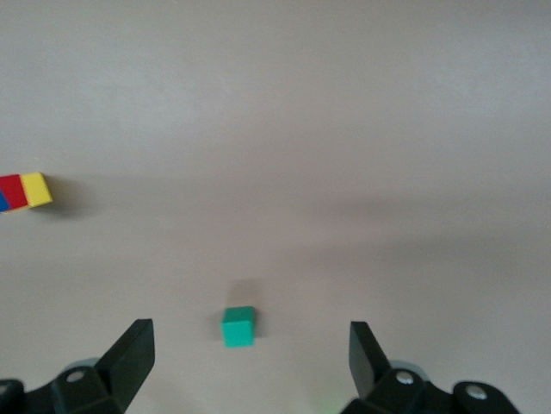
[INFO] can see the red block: Yes.
